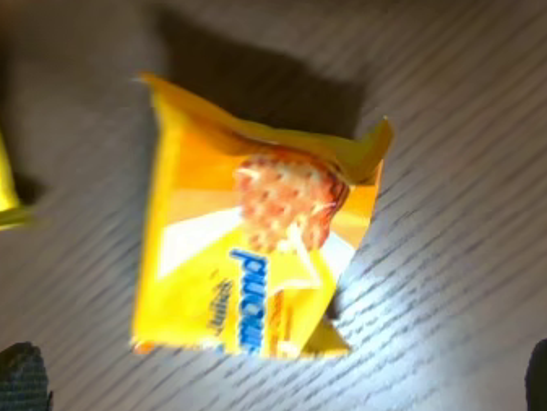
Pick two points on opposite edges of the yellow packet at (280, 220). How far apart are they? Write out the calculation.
True size ≈ 5.2 cm
Opposite edges: (149, 213), (367, 225)
Apparent size = √((367 - 149)² + (225 - 213)²) = 218 px
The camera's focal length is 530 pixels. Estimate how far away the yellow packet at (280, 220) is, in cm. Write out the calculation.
Distance from the camera = focal length × true size / apparent size = 530 × 5.2 / 218 = 12.6 cm
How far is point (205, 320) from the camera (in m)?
0.131
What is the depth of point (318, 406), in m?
0.176
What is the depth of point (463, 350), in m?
0.169
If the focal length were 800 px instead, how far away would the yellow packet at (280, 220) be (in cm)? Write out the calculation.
Distance from the camera = focal length × true size / apparent size = 800 × 5.2 / 218 = 19.1 cm
